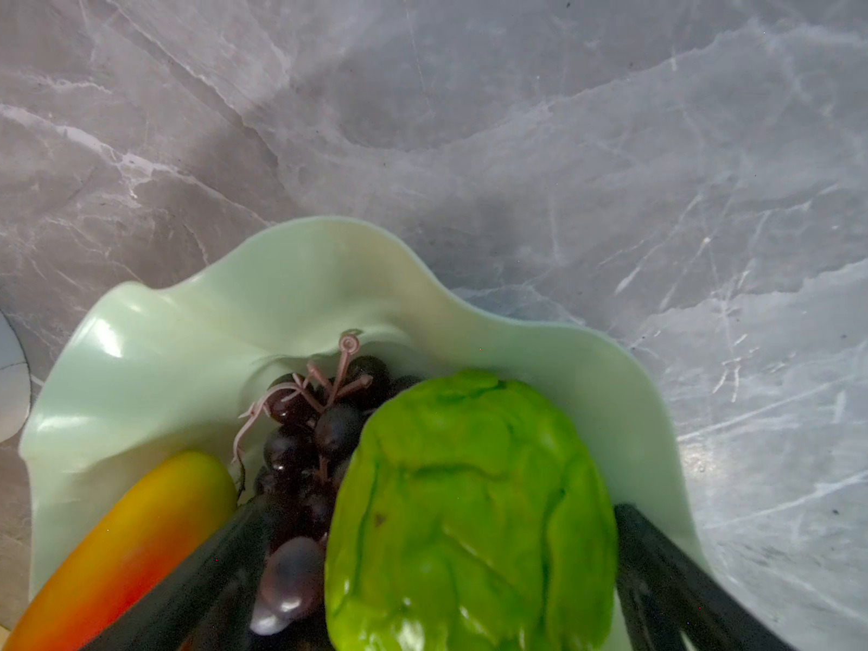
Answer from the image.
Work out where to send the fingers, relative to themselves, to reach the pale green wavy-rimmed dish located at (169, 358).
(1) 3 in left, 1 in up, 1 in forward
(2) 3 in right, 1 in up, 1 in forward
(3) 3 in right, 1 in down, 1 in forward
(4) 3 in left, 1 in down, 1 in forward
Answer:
(1)
